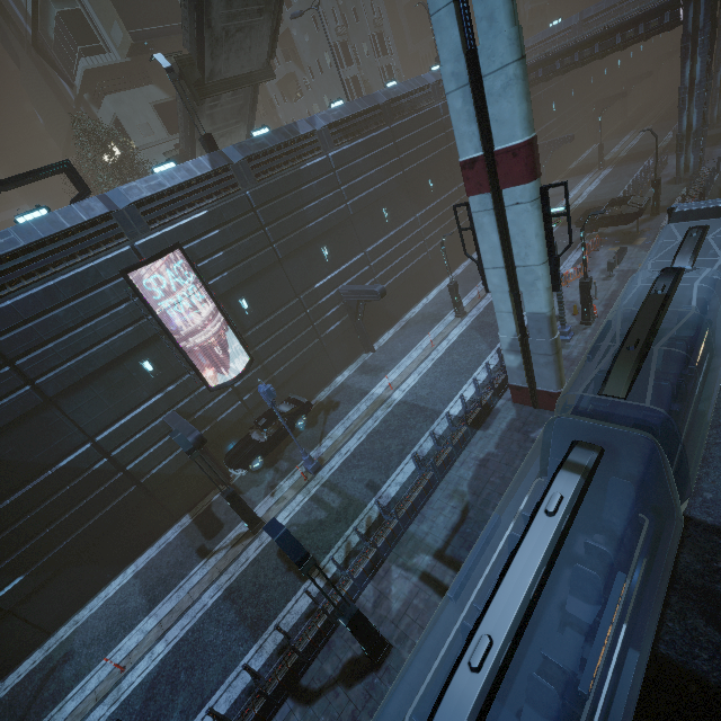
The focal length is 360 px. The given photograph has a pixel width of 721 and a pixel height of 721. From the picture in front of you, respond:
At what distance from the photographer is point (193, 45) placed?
18.2 m

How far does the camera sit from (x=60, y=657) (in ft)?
46.7

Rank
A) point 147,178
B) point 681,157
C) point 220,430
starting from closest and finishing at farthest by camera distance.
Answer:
1. point 147,178
2. point 220,430
3. point 681,157

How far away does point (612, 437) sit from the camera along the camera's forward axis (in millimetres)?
8055

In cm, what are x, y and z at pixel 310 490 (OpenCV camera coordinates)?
(-229, 594, 1647)

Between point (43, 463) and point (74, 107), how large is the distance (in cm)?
3588

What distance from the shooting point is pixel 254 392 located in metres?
19.9

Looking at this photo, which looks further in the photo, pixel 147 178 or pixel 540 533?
pixel 147 178

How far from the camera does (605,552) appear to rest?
666 cm

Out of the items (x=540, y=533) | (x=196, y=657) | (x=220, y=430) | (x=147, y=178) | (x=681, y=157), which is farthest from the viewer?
(x=681, y=157)

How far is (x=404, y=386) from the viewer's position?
2017cm

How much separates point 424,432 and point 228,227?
1374cm

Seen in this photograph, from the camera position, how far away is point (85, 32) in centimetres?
2819

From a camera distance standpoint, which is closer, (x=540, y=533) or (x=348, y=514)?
(x=540, y=533)

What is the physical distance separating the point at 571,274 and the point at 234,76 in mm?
23383

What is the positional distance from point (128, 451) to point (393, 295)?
1874cm

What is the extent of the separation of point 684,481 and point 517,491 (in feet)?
15.7

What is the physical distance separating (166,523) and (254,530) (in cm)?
565

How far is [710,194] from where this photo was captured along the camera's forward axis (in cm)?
2527

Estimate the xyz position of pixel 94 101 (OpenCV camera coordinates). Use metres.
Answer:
(-23.52, -22.83, 31.83)

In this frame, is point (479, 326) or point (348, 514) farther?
point (479, 326)

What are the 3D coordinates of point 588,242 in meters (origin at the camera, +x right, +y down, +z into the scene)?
(15.09, -7.79, 23.84)

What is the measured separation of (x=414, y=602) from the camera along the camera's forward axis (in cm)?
1106
